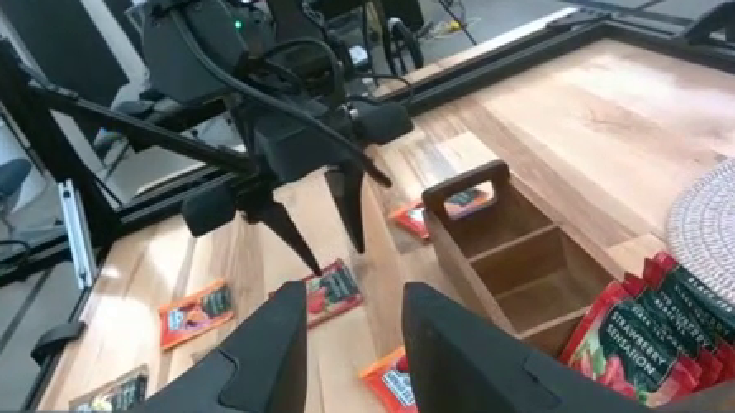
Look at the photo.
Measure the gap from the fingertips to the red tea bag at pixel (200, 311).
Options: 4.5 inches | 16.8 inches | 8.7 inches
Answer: 16.8 inches
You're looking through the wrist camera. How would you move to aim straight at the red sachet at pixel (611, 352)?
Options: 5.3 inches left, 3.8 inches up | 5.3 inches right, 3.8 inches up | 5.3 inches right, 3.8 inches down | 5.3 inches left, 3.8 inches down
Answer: 5.3 inches right, 3.8 inches down
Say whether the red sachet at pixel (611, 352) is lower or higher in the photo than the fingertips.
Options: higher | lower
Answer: lower
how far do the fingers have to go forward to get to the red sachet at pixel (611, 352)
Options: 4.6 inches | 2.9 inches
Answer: 4.6 inches
